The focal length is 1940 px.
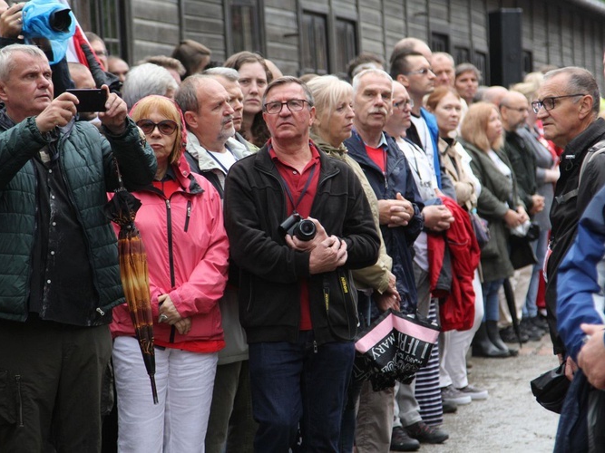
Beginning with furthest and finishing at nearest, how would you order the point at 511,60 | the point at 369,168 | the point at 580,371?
the point at 511,60, the point at 369,168, the point at 580,371

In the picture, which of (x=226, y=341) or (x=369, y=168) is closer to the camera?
(x=226, y=341)

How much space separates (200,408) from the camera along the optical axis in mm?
9349

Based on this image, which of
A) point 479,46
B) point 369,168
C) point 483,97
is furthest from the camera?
point 479,46

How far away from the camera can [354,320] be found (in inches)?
374

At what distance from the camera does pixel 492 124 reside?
1807 centimetres

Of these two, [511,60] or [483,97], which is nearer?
[483,97]

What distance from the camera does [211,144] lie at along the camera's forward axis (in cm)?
1067

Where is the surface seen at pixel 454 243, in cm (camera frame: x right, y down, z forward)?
(107, 12, 1360)

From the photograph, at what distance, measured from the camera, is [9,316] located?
7955 millimetres

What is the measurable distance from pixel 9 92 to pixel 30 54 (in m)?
0.19

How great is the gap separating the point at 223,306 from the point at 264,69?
13.4ft

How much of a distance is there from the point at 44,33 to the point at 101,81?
2.04 feet

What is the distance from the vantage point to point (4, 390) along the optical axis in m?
8.16

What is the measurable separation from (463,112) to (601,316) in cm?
1255

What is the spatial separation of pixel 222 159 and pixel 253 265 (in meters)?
1.61

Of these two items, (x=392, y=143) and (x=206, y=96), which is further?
(x=392, y=143)

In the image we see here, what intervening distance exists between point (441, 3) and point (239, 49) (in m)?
17.4

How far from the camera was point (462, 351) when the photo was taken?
15163 millimetres

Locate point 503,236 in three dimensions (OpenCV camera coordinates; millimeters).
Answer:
(1898, 90, 18339)

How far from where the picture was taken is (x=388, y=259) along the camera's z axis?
35.9ft

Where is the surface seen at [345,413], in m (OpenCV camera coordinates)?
(0.23, 1.01, 10.48)

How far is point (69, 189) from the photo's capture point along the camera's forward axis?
27.4 feet
